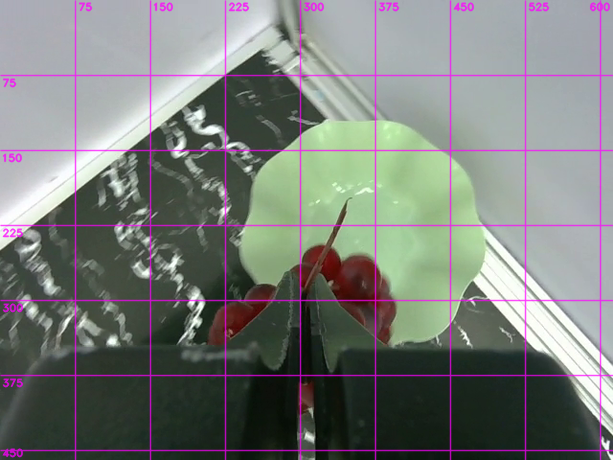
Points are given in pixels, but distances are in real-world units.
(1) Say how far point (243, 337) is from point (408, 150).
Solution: 12.8in.
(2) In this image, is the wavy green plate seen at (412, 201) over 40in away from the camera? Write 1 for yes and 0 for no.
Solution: 0
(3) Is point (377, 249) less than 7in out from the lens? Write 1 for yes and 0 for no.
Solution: 0
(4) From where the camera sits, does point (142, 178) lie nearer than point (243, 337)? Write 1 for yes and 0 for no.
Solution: 0
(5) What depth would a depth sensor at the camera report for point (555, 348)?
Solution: 15.0in.
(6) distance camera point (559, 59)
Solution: 8.4in.
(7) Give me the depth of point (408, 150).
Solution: 14.6in.
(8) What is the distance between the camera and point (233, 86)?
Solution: 18.2in.
